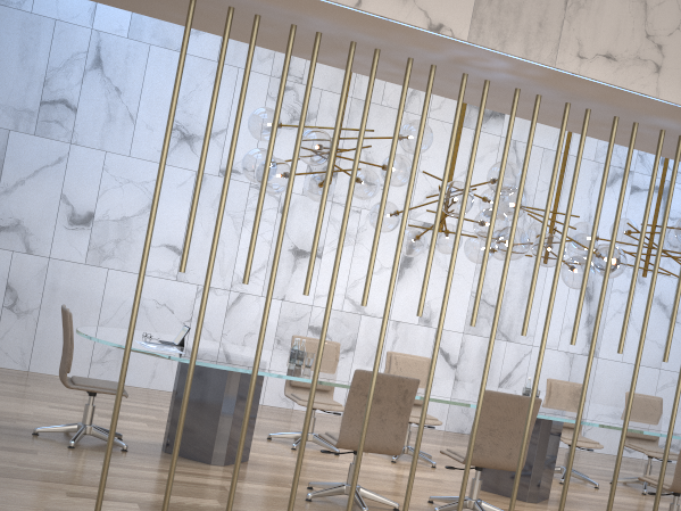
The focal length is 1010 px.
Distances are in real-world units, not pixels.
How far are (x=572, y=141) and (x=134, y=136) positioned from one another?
5.50 metres

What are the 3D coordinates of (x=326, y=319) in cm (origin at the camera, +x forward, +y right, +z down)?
(389, -5, 25)

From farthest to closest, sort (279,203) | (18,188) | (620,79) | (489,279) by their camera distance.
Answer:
(489,279), (279,203), (18,188), (620,79)

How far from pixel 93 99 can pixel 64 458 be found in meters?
5.18

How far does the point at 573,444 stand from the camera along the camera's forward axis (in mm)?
4248

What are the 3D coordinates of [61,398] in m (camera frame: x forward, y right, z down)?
(9.58, -2.62, 1.36)

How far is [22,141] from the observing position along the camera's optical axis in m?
10.9

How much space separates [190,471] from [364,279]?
5.15 meters

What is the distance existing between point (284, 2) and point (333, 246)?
8.30m

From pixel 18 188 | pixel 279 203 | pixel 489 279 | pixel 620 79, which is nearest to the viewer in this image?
pixel 620 79

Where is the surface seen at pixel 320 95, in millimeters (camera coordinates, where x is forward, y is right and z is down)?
(11900, -233, -1864)

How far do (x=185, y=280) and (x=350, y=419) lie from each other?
16.1 ft

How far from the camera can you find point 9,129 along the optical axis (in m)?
10.9

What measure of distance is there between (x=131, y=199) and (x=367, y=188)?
3580mm

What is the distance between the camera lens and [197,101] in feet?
37.6

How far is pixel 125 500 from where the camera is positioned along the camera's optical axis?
6.16m

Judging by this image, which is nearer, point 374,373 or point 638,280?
point 374,373

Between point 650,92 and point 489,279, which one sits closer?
point 650,92

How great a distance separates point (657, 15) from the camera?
3998 mm

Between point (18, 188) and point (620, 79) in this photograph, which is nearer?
point (620, 79)

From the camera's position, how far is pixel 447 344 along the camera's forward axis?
41.0 feet

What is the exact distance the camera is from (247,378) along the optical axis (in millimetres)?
7881

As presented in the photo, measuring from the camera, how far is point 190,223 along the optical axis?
3.73 meters
